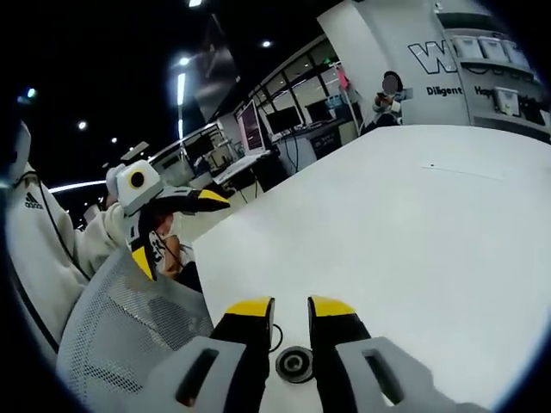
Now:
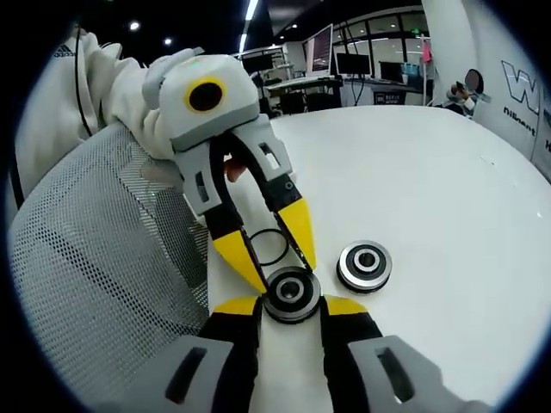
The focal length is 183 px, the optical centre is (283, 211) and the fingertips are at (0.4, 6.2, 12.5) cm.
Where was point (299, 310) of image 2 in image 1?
[303, 373]
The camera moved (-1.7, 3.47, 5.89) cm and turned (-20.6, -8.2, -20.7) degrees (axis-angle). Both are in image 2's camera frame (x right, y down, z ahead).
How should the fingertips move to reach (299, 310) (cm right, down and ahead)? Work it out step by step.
Match in image 1: (303, 373)
Lens distortion: too large to triangulate
Depth ≈ 10.7 cm
Right of the camera ≈ 1.1 cm
Down from the camera ≈ 6.5 cm
Offset = (right, down, depth) - fingertips = (1.1, 6.5, 10.7) - (0.4, 6.2, 12.5) = (0.7, 0.3, -1.8) cm
If I closed now, would that point be between the fingertips? yes
